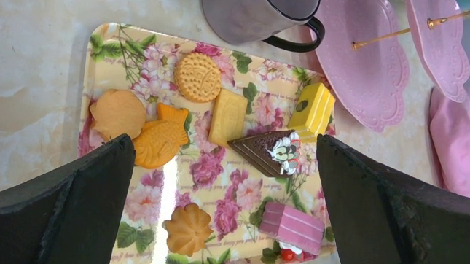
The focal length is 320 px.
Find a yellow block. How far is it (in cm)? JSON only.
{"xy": [310, 117], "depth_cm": 35.0}
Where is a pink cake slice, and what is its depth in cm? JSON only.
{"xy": [288, 225], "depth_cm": 30.5}
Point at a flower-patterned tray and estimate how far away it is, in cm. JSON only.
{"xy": [209, 179], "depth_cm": 29.3}
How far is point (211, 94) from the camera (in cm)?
29.7
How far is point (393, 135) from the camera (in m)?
0.51
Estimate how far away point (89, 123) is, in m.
0.24
